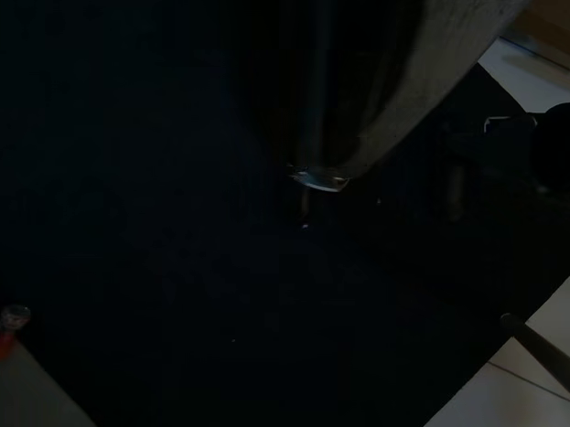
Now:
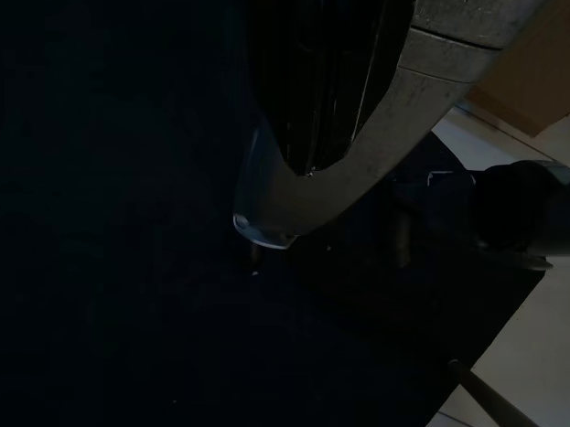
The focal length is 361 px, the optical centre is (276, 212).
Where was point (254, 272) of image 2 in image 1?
[304, 225]
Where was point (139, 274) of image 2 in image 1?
[198, 227]
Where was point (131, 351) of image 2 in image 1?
[193, 296]
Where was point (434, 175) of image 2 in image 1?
[491, 120]
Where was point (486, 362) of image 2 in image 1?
[543, 315]
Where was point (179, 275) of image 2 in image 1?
[234, 227]
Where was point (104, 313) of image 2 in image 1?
[169, 261]
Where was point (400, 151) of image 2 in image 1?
[454, 75]
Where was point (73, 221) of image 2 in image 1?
[137, 178]
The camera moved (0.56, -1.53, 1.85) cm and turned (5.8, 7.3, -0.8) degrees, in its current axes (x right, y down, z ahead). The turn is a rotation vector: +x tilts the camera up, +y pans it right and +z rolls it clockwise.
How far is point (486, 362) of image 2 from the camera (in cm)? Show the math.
In image 1: (543, 315)
Lens distortion: too large to triangulate
Estimated depth: about 68.0 cm
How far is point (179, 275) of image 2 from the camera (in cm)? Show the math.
In image 1: (234, 227)
Lens distortion: small
Corrected for the turn = (234, 227) rotated by (-5.8, -7.3, 0.8) degrees = (185, 264)
Parallax in y = 264 - 275 = -11 px
Pixels from centre = 264 - 212 = 52 px
Depth = (focal length * move down - pixels from centre * move ahead) / parallax = (361 * (-1.53) - 52 * 1.85) / (-11) = (-552.33 - 96.2) / (-11) = -648.53 / (-11) = 59.0 cm
